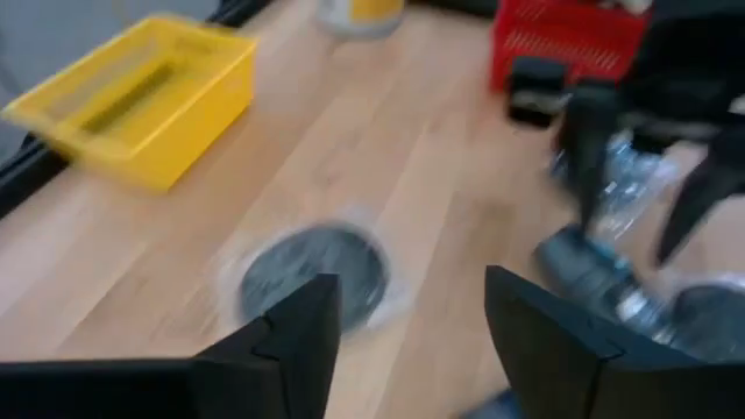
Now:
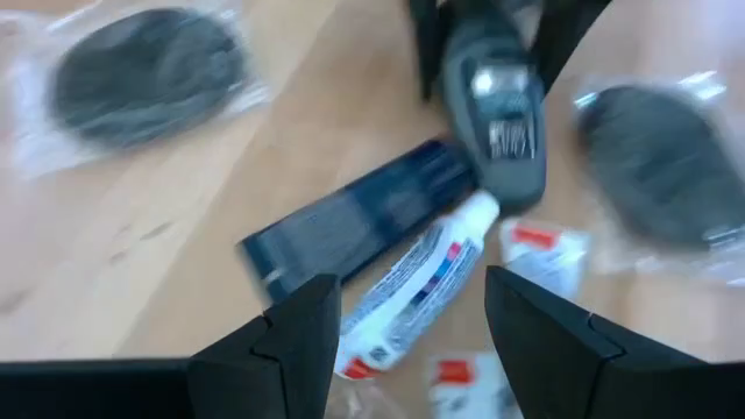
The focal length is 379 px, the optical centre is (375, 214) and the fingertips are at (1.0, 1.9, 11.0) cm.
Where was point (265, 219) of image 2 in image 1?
out of view
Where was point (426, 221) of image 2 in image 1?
out of view
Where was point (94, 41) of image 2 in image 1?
[269, 255]
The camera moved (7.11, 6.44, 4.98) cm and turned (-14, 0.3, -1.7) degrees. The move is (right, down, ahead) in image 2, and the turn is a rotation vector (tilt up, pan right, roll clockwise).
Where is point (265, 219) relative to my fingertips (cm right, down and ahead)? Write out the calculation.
Match in image 1: out of view, so can't triangulate
Depth by eye ~ 17.3 cm
Right of the camera = (x - centre x) * depth / focal length = (265 - 375) * 17.3 / 379 = -5.0 cm
Down from the camera = (y - centre y) * depth / focal length = (219 - 214) * 17.3 / 379 = 0.2 cm
Offset = (right, down, depth) - fingertips = (-5.0, 0.2, 17.3) - (1.0, 1.9, 11.0) = (-6.0, -1.7, 6.3) cm
Is that point where the fingertips would close? no
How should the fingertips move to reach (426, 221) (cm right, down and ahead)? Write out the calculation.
Match in image 1: out of view, so can't triangulate
Depth by eye ~ 16.5 cm
Right of the camera = (x - centre x) * depth / focal length = (426 - 375) * 16.5 / 379 = 2.2 cm
Down from the camera = (y - centre y) * depth / focal length = (221 - 214) * 16.5 / 379 = 0.3 cm
Offset = (right, down, depth) - fingertips = (2.2, 0.3, 16.5) - (1.0, 1.9, 11.0) = (1.2, -1.6, 5.5) cm
Is that point where the fingertips would close? no
